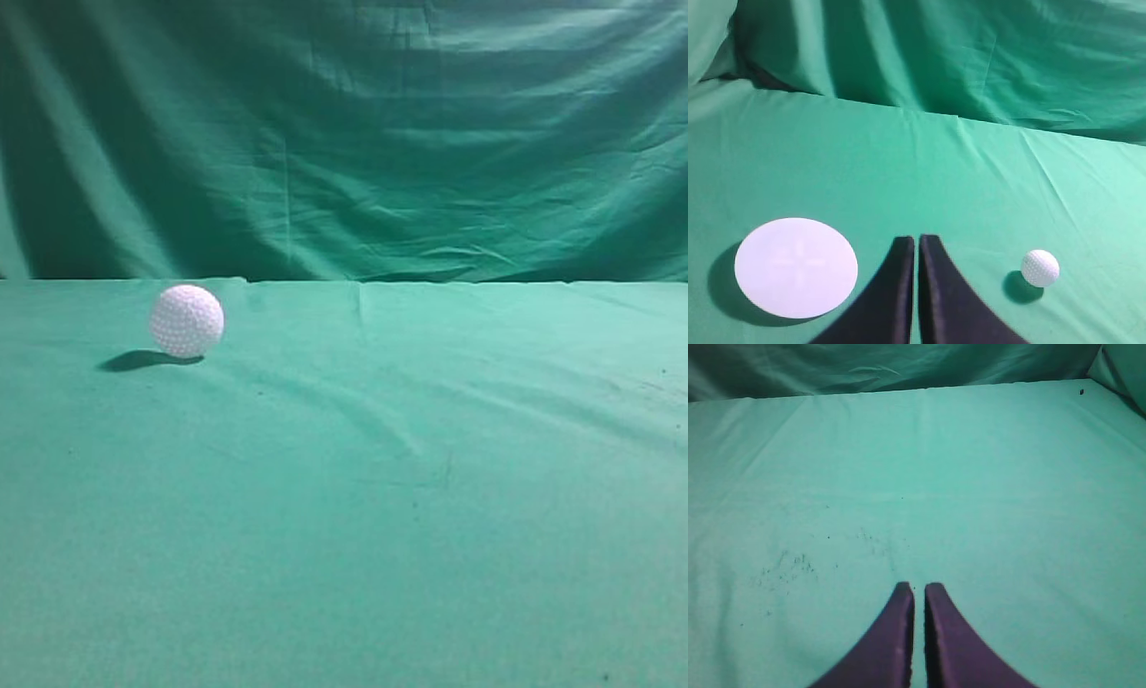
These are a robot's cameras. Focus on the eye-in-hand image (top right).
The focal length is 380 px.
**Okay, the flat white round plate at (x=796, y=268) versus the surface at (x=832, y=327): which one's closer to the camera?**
The surface at (x=832, y=327).

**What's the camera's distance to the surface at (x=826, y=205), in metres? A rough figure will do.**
Approx. 0.47 metres.

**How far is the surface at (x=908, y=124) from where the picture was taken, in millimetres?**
Approx. 695 millimetres.

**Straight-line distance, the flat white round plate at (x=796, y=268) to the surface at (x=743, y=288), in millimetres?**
Approx. 51 millimetres.

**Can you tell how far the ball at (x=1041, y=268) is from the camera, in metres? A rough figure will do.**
Approx. 0.41 metres.

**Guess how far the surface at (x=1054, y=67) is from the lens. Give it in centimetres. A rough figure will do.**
Approx. 75 centimetres.

